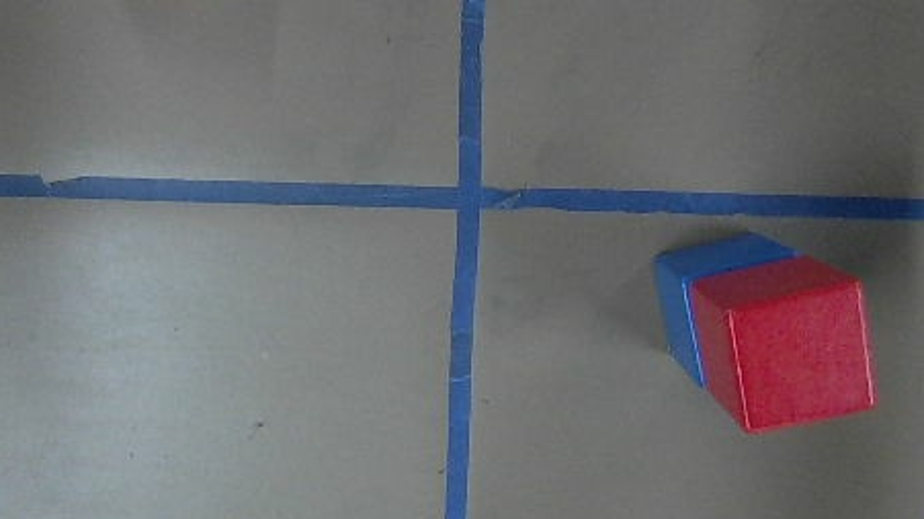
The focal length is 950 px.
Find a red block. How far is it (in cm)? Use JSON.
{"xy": [781, 325], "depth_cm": 33.9}
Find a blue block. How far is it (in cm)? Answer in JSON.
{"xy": [681, 267], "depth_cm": 40.0}
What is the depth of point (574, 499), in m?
0.452
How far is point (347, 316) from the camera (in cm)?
43.5
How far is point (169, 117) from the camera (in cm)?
41.8
